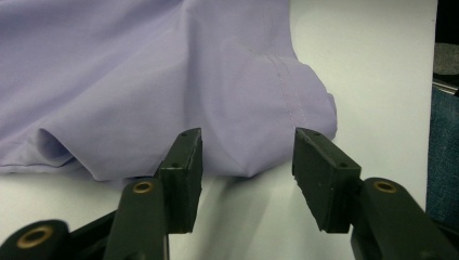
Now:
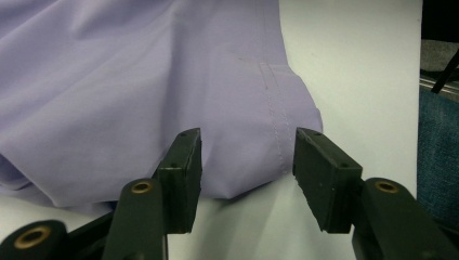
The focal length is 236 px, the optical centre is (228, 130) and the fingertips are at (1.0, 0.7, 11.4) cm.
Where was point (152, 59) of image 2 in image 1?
[172, 49]
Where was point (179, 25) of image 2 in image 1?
[192, 19]
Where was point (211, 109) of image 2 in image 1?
[229, 98]
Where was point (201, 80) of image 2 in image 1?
[218, 71]
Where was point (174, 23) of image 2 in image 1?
[188, 18]
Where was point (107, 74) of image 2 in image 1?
[133, 62]
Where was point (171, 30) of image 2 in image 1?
[186, 24]
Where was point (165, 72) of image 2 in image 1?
[183, 62]
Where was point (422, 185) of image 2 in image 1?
[433, 180]
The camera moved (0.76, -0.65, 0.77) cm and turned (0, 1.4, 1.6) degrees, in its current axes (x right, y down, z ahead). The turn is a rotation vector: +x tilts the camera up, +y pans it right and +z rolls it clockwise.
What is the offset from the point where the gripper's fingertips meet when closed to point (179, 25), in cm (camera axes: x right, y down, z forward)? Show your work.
Same point in image 1: (192, 19)
Lens distortion: small
Without the rotation = (192, 19) rotated by (0, -1.4, -1.6) degrees = (183, 20)
Parallax in y = 20 - 25 = -5 px, too small to triangulate
Depth ≈ 16.7 cm
Right of the camera = (x - centre x) × depth / focal length = (179 - 228) × 16.7 / 236 = -3.5 cm
Down from the camera = (y - centre y) × depth / focal length = (25 - 130) × 16.7 / 236 = -7.4 cm
From the fingertips = (right, down, depth) - fingertips = (-3.5, -7.4, 16.7) - (1.0, 0.7, 11.4) = (-4.5, -8.1, 5.3) cm
Would the fingertips close on that exact spot? no
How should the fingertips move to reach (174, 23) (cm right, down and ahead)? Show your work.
Same point in image 1: (188, 18)
Lens distortion: small
Without the rotation = (188, 18) rotated by (0, -1.4, -1.6) degrees = (179, 19)
Parallax in x = 179 - 174 = 5 px, too small to triangulate
Depth ≈ 16.6 cm
Right of the camera = (x - centre x) × depth / focal length = (174 - 228) × 16.6 / 236 = -3.8 cm
Down from the camera = (y - centre y) × depth / focal length = (23 - 130) × 16.6 / 236 = -7.5 cm
From the fingertips = (right, down, depth) - fingertips = (-3.8, -7.5, 16.6) - (1.0, 0.7, 11.4) = (-4.8, -8.2, 5.2) cm
Would the fingertips close on that exact spot? no
